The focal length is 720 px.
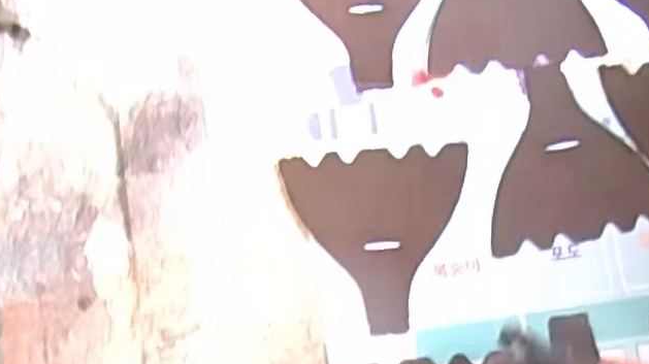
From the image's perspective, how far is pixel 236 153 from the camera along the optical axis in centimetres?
56.1

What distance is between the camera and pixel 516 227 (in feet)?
1.781

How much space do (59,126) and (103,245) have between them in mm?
102

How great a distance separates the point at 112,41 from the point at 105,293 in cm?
19.5

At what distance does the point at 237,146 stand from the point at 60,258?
0.160 m

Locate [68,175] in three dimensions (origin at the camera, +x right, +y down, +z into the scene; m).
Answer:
(-0.199, -0.005, 0.574)

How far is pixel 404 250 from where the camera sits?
0.545 metres

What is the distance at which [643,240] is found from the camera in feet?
1.757

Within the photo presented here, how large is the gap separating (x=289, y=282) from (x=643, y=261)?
27.0 centimetres

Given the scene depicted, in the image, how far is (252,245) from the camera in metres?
0.558

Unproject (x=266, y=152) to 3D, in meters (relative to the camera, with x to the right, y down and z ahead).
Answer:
(-0.045, -0.023, 0.559)

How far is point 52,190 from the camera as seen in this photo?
0.573 metres

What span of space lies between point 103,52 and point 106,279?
0.178 meters

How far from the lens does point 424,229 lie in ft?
1.790

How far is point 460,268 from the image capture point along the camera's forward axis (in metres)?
0.542

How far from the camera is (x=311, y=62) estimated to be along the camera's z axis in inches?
22.14

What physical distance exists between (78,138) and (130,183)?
57mm

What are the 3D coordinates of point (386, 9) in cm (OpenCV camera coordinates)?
(4.9, -13.7, 56.0)
